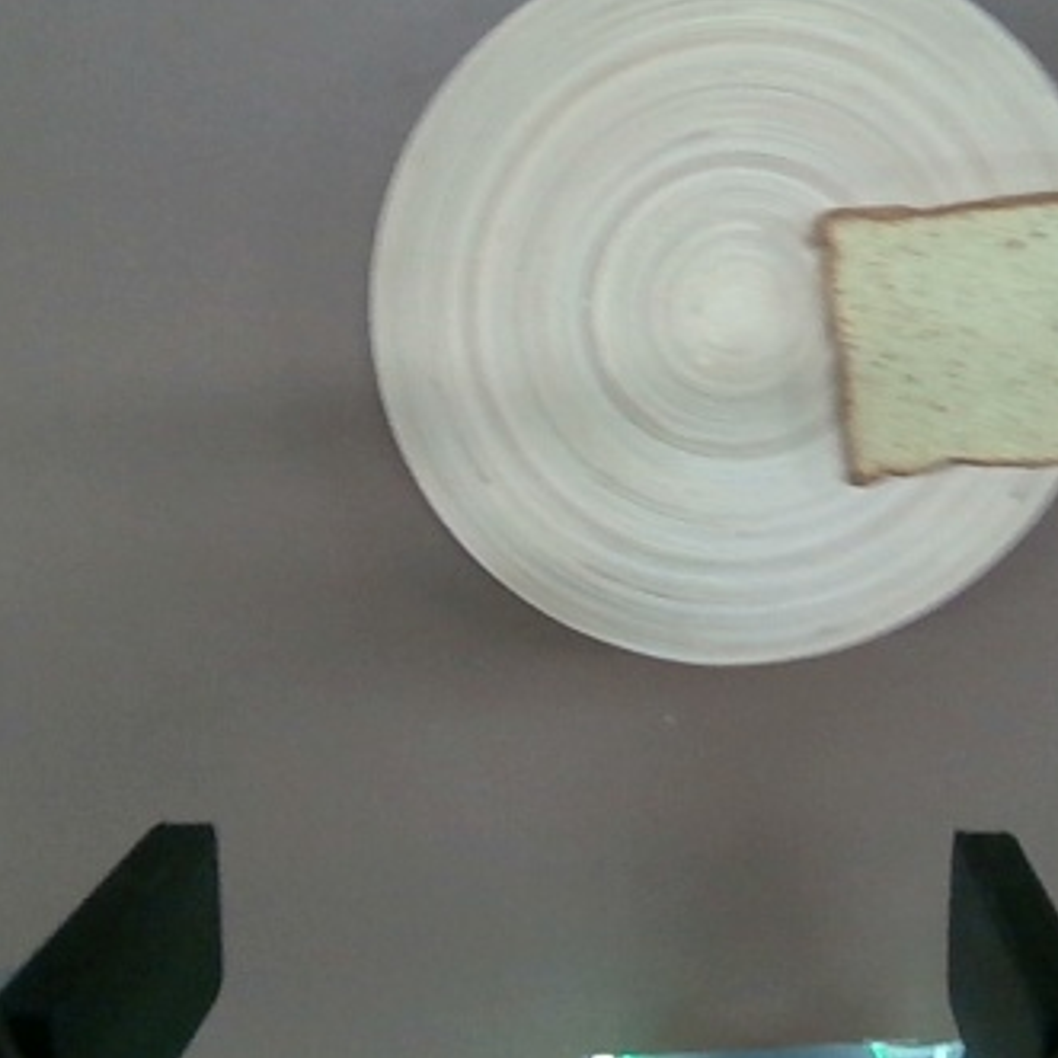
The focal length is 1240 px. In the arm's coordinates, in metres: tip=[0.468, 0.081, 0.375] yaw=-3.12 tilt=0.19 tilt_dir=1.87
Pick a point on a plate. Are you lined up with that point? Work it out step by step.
Plate: at (599, 311)
Where the gripper would land: (596, 299)
Gap right in the picture: about 0.001 m
Gap up in the picture: about -0.005 m
Picture right, in the arm's axes = (cos(yaw), sin(yaw)) = (cos(-3.12), sin(-3.12)) = (-1.000, -0.022)
Picture up, in the arm's axes = (-sin(yaw), cos(yaw)) = (0.022, -1.000)
Move = gap right * picture right + gap up * picture up = 0.001 * (-1.000, -0.022) + (-0.005) * (0.022, -1.000) = (-0.001, 0.005) m
New position = tip + move = (0.468, 0.081) + (-0.001, 0.005) = (0.467, 0.086) m
Length of the move = sqrt((-0.001)^2 + 0.005^2) = 0.005 m
Lined up (within 0.02 m)? 0.005 < 0.02, so yes
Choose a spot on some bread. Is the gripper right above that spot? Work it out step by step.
Bread: at (1011, 327)
Where the gripper would land: (596, 299)
Gap right in the picture: about 0.166 m
Gap up in the picture: about -0.008 m
Picture right, in the arm's axes = (cos(yaw), sin(yaw)) = (cos(-3.12), sin(-3.12)) = (-1.000, -0.022)
Picture up, in the arm's axes = (-sin(yaw), cos(yaw)) = (0.022, -1.000)
Move = gap right * picture right + gap up * picture up = 0.166 * (-1.000, -0.022) + (-0.008) * (0.022, -1.000) = (-0.166, 0.004) m
New position = tip + move = (0.468, 0.081) + (-0.166, 0.004) = (0.302, 0.085) m
Length of the move = sqrt((-0.166)^2 + 0.004^2) = 0.166 m
Lined up (within 0.02 m)? 0.166 >= 0.02, so no
